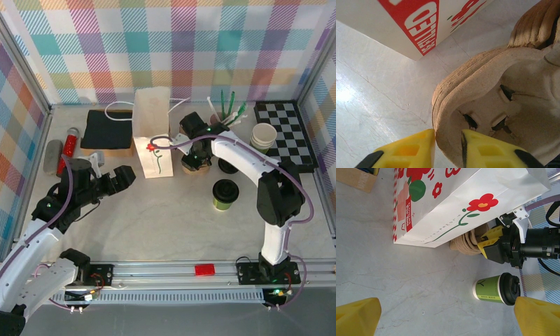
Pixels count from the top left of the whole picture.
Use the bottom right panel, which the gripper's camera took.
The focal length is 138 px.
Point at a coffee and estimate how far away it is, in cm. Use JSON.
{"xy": [497, 288], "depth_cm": 36.4}
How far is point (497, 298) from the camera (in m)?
0.367
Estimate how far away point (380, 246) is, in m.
0.283
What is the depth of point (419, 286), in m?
0.321
